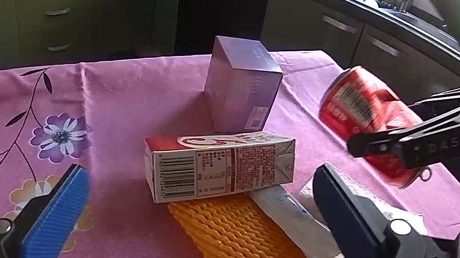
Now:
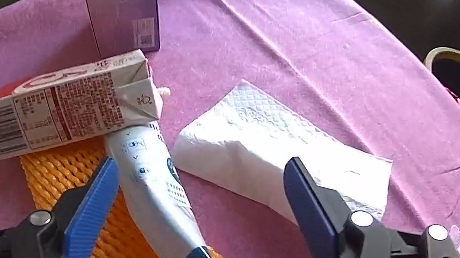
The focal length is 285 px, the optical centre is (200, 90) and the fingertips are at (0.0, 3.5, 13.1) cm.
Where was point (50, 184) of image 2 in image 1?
[216, 224]
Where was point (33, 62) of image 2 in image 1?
[143, 121]
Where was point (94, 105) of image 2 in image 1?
[260, 166]
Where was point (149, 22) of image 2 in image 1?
[264, 110]
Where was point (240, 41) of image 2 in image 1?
[316, 134]
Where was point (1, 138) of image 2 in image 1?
[172, 183]
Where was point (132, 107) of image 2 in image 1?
[281, 171]
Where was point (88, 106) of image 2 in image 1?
[255, 166]
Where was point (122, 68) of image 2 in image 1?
[281, 142]
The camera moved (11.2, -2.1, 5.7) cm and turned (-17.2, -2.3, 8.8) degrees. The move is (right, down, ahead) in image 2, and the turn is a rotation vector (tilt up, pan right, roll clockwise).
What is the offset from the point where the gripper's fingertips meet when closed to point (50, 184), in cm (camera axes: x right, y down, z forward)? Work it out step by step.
In image 1: (216, 224)
Lens distortion: too large to triangulate
Estimated depth ~ 13.8 cm
Right of the camera ~ -8.4 cm
Down from the camera ~ 5.2 cm
From the fingertips = (right, down, depth) - fingertips = (-8.4, 5.2, 13.8) - (0.0, 3.5, 13.1) = (-8.4, 1.7, 0.7) cm
Between the fingers? no
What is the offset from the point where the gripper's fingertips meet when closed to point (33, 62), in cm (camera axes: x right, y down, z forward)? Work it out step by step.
In image 1: (143, 121)
Lens distortion: too large to triangulate
Estimated depth ~ 23.4 cm
Right of the camera ~ -15.7 cm
Down from the camera ~ -2.7 cm
From the fingertips = (right, down, depth) - fingertips = (-15.7, -2.7, 23.4) - (0.0, 3.5, 13.1) = (-15.7, -6.2, 10.3) cm
Between the fingers? no
